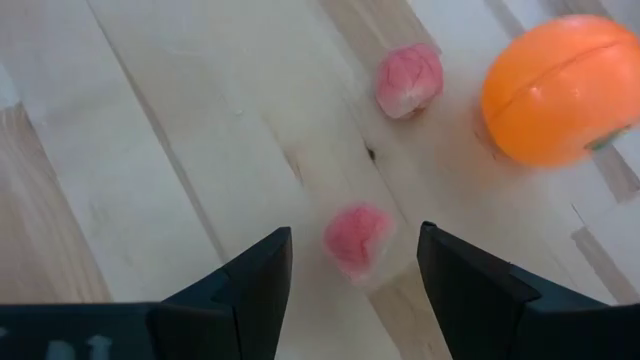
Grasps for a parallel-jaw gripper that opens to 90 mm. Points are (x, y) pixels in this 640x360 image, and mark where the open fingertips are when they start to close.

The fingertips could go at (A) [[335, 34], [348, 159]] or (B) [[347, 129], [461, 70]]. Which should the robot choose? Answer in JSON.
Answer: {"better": "B", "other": "misses"}

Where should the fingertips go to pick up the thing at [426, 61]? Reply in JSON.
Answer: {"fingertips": [[350, 97], [451, 84]]}

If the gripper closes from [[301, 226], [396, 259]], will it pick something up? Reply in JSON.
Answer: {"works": true}

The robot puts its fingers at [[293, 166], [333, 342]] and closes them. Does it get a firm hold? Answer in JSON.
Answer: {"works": false, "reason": "slips"}

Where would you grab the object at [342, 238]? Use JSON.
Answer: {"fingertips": [[300, 221], [400, 256]]}

